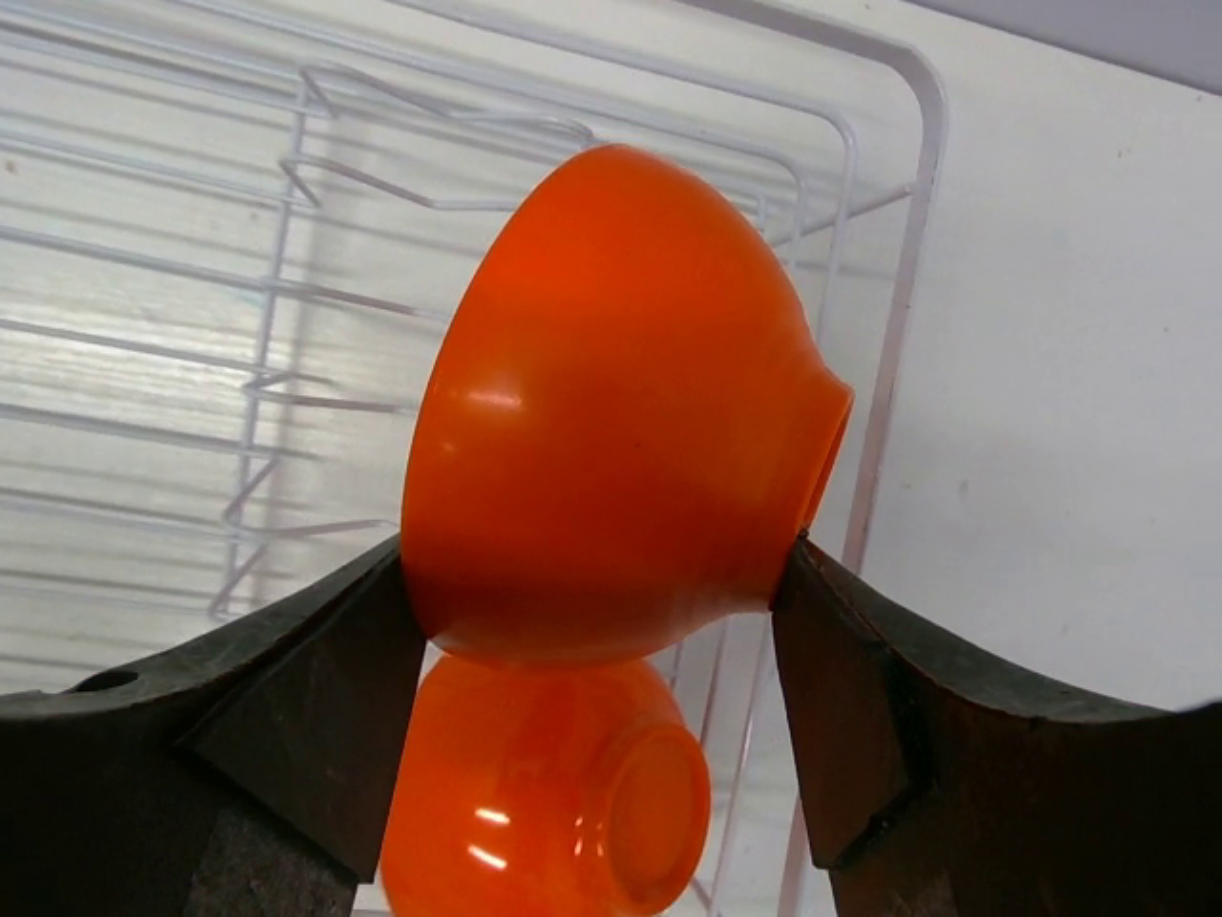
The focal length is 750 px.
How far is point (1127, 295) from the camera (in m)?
0.351
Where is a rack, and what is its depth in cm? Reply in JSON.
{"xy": [180, 405], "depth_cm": 27.7}
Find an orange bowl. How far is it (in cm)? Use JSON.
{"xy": [634, 411], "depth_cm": 11.6}
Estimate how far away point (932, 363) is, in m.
0.334
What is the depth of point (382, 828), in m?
0.120
